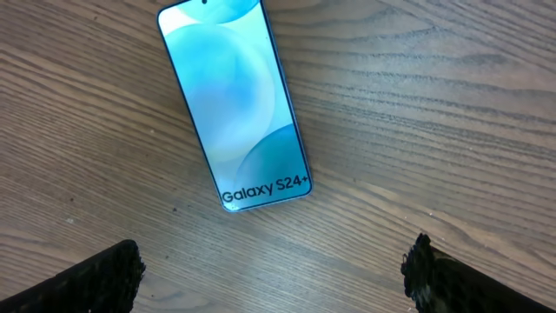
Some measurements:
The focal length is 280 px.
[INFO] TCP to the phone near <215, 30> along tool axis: 0.140 m
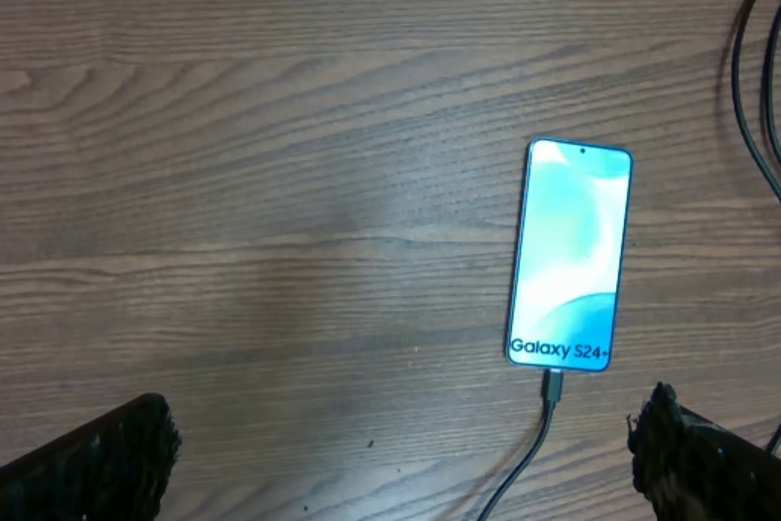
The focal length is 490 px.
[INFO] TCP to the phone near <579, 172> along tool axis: 0.258 m
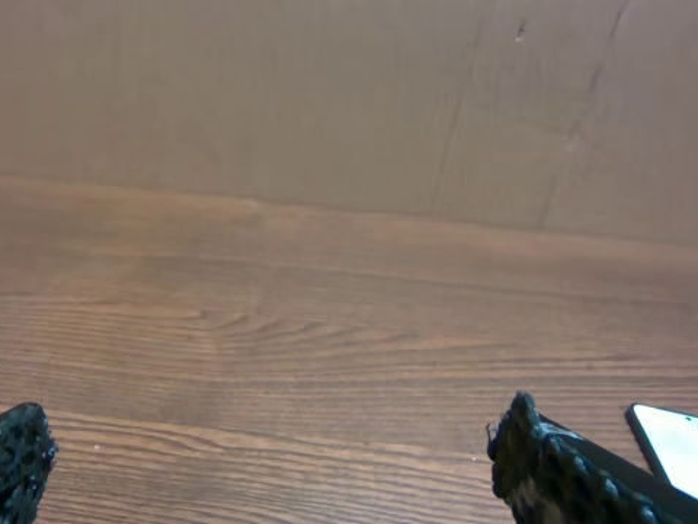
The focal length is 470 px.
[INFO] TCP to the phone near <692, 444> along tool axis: 0.154 m
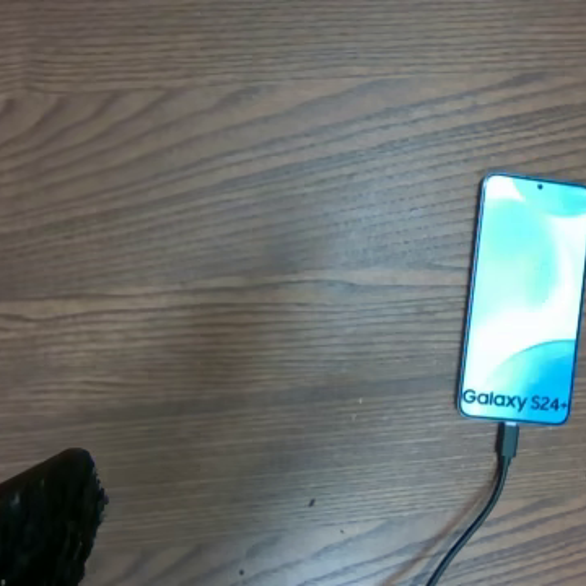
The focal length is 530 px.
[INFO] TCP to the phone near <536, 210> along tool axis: 0.258 m
